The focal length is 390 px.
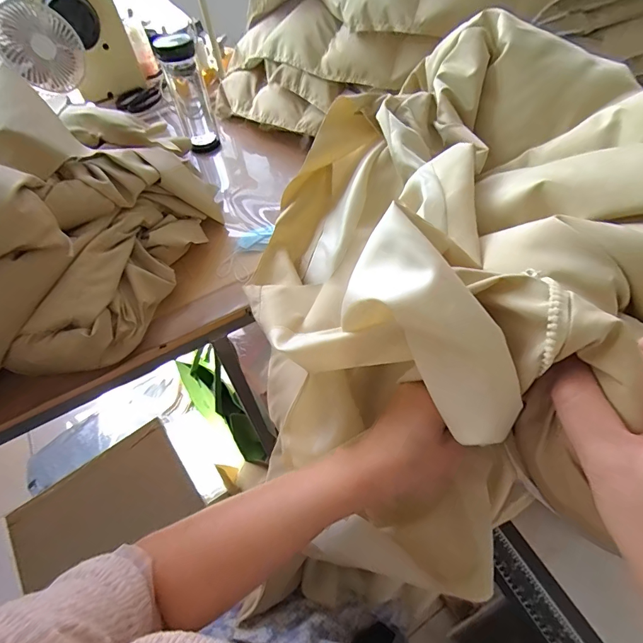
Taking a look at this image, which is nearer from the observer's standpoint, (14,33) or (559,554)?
(559,554)

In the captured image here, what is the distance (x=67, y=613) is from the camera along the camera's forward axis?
0.215 m

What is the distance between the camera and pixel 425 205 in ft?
0.943

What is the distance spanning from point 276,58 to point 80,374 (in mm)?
632

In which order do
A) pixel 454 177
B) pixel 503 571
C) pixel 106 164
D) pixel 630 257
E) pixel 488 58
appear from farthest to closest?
pixel 106 164 → pixel 488 58 → pixel 503 571 → pixel 454 177 → pixel 630 257

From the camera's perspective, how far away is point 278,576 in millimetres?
403

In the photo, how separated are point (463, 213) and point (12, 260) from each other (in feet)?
1.440

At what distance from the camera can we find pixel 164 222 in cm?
55.0

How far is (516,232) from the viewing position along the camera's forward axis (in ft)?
0.878

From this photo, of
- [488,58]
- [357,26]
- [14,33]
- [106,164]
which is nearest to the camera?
[488,58]

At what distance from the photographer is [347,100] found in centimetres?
41.1

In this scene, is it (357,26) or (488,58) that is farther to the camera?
(357,26)

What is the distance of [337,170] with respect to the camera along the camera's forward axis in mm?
464

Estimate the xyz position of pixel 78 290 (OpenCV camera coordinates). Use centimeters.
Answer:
(-27.3, -3.4, 43.6)

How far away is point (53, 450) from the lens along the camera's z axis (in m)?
1.224

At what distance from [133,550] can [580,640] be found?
35.5 cm

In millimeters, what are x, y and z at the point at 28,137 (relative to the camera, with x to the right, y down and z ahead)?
(-325, -204, 431)

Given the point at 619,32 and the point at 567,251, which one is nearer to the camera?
the point at 567,251

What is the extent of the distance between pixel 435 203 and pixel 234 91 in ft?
2.239

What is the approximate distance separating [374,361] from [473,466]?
13.1 cm

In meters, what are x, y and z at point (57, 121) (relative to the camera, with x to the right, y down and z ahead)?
(-0.319, -0.241, 0.469)

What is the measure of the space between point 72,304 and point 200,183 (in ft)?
0.923

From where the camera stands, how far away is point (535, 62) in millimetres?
397
